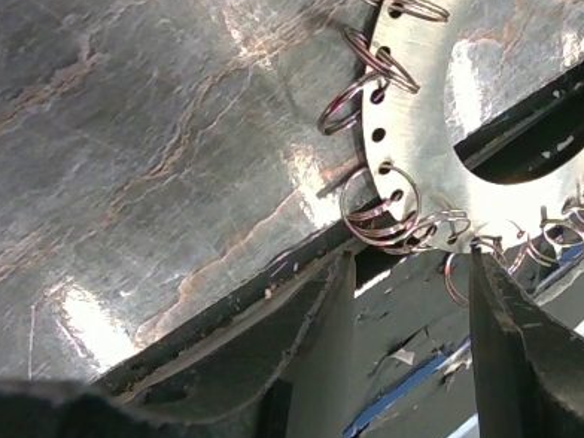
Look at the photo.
1. From the camera, how far is point (201, 195)? Use cm. Answer in JSON.
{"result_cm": 16.1}
2. Given 19 centimeters, is point (455, 322) nearer the camera than that? Answer in JSON.
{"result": false}
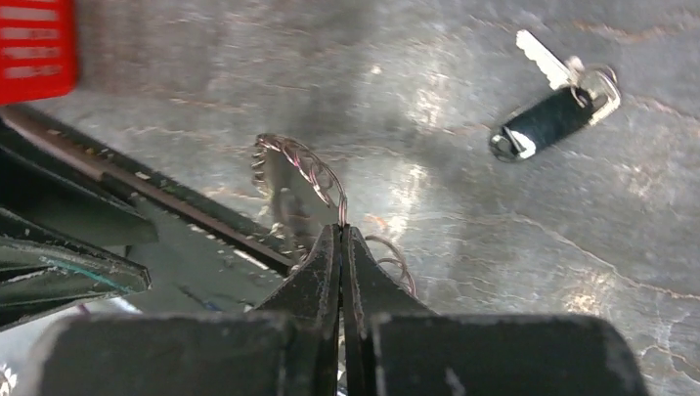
3. From the camera, how far is point (607, 140)? Use cm. Answer in JSON.
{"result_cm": 18.8}
4. Given 74 centimeters, is point (183, 220) nearer the camera than that? Answer in JSON.
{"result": true}
